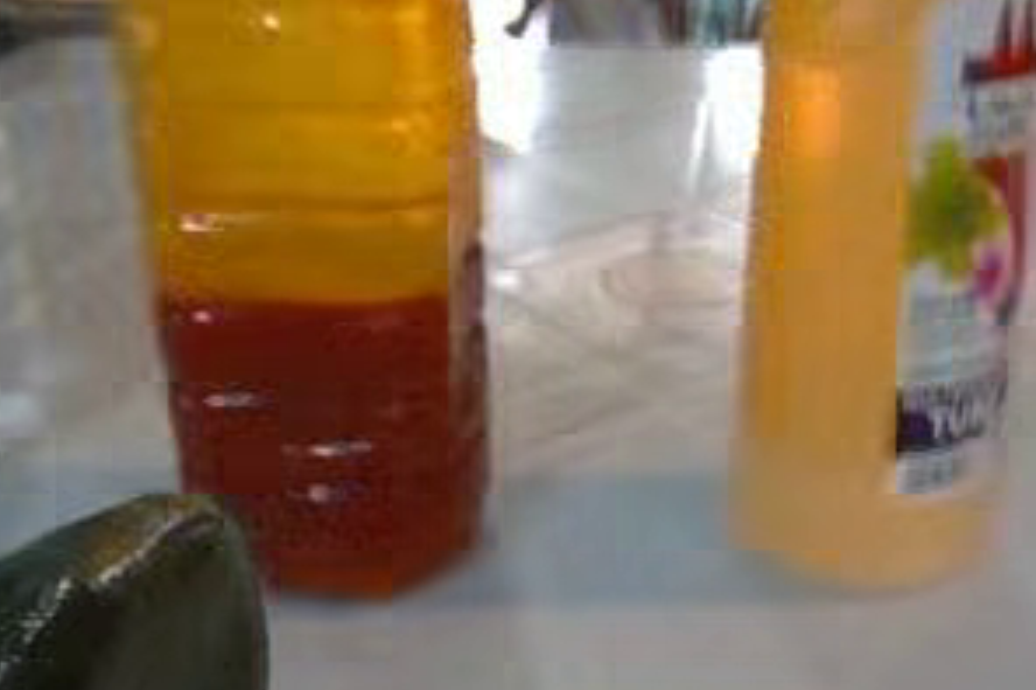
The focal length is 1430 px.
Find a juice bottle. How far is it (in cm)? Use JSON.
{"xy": [295, 113], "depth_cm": 23.6}
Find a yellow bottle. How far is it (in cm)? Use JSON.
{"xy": [915, 113], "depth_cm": 24.1}
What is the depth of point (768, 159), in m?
0.260
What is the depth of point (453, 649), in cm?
25.0
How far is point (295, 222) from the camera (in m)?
0.244
